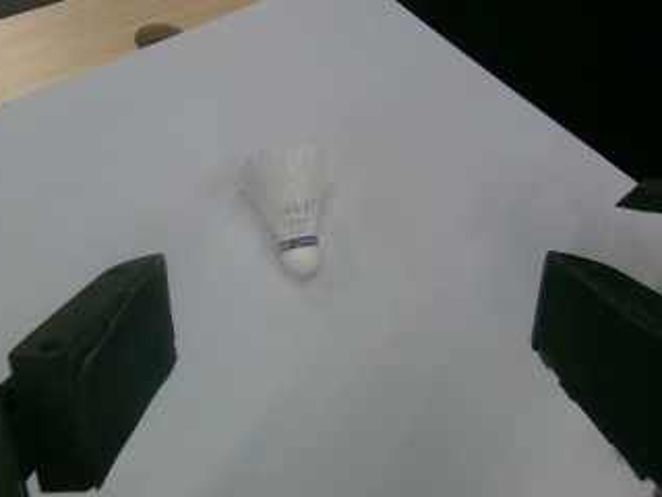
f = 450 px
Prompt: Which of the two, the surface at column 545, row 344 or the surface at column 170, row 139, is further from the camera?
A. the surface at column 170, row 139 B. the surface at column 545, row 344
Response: A

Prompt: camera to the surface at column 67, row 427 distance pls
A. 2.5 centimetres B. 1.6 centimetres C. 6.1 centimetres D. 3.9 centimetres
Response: C

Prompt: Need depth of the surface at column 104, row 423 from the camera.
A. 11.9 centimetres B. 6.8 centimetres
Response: B

